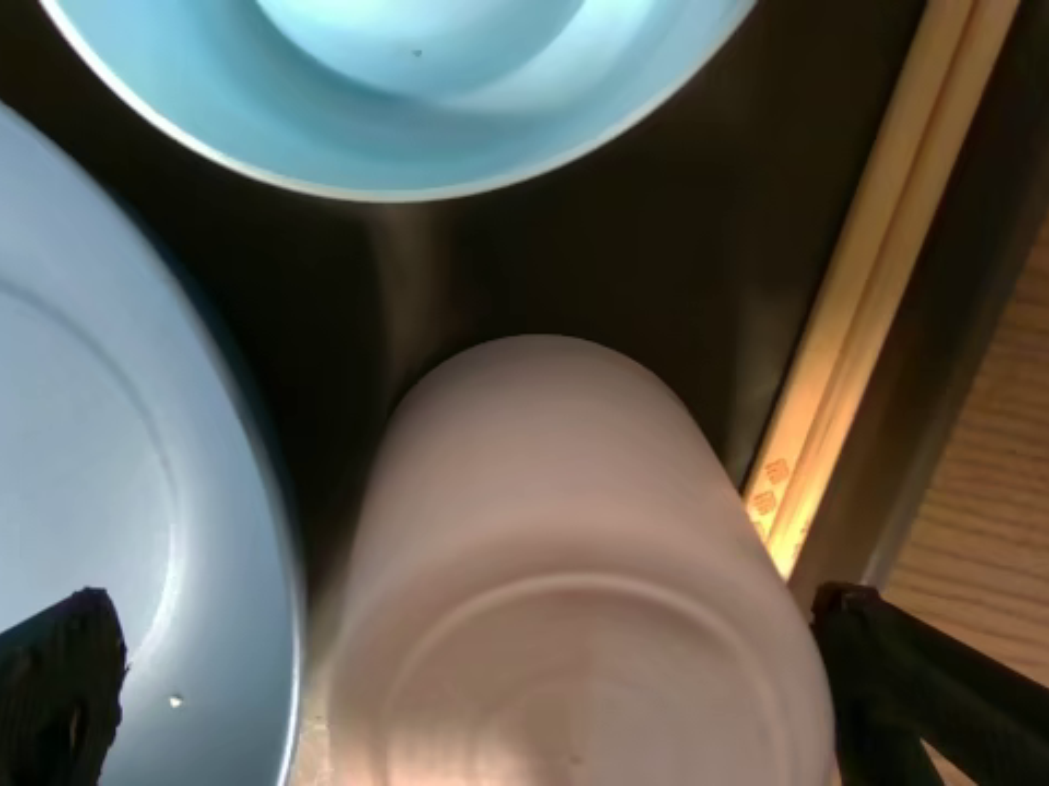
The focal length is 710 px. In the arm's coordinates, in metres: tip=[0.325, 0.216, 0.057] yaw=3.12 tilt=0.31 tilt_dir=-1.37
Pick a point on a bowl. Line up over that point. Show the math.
Bowl: pixel (357, 99)
Going straight down, the gripper lands at: (448, 649)
Gap right in the picture ~ -0.025 m
Gap up in the picture ~ 0.087 m
Picture right, in the arm's axes = (cos(yaw), sin(yaw)) = (cos(3.12), sin(3.12)) = (-1.000, 0.022)
Picture up, in the arm's axes = (-sin(yaw), cos(yaw)) = (-0.022, -1.000)
Move = gap right * picture right + gap up * picture up = -0.025 * (-1.000, 0.022) + 0.087 * (-0.022, -1.000) = (0.023, -0.088) m
New position = tip + move = (0.325, 0.216) + (0.023, -0.088) = (0.348, 0.128) m
Length of the move = sqrt(0.023**2 + (-0.088)**2) = 0.091 m
Already lined up (within 0.02 m)? 0.091 >= 0.02, so no
